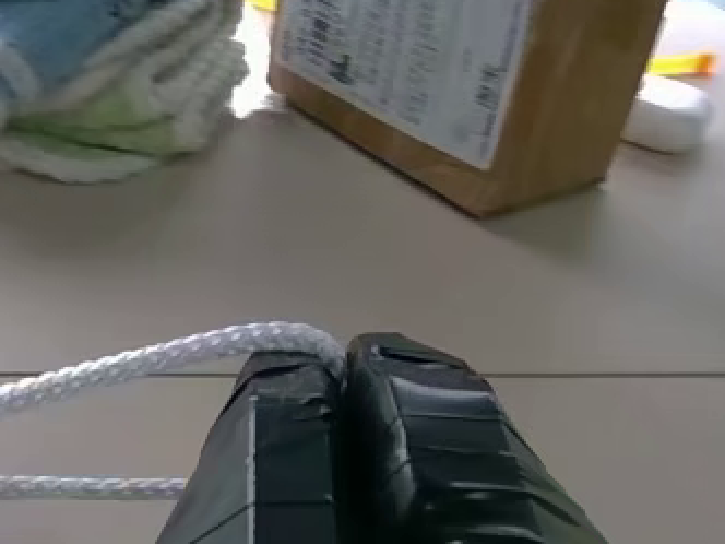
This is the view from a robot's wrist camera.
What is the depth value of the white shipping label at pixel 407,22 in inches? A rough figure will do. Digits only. 13
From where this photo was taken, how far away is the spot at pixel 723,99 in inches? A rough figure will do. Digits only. 18
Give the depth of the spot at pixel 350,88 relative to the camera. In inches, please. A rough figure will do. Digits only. 14
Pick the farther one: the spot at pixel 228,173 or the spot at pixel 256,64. spot at pixel 256,64
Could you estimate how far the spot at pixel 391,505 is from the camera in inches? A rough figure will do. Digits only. 3
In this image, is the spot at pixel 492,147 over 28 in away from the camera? no
